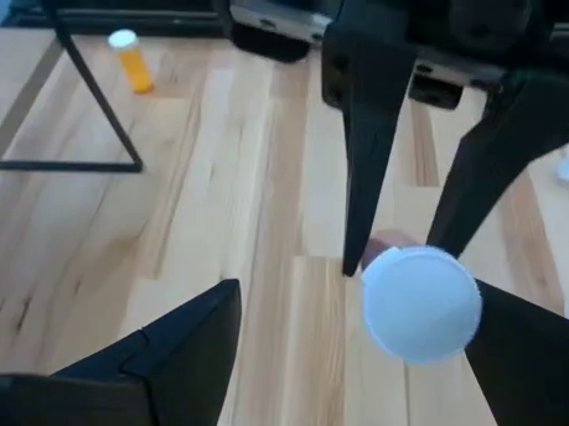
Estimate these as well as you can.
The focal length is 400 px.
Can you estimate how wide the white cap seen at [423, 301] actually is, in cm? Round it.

Approximately 3 cm.

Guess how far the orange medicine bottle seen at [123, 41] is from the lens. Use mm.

Approximately 397 mm.

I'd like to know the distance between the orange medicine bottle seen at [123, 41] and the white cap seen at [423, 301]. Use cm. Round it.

Approximately 42 cm.

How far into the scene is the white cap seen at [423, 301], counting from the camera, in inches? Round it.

Approximately 3 in.

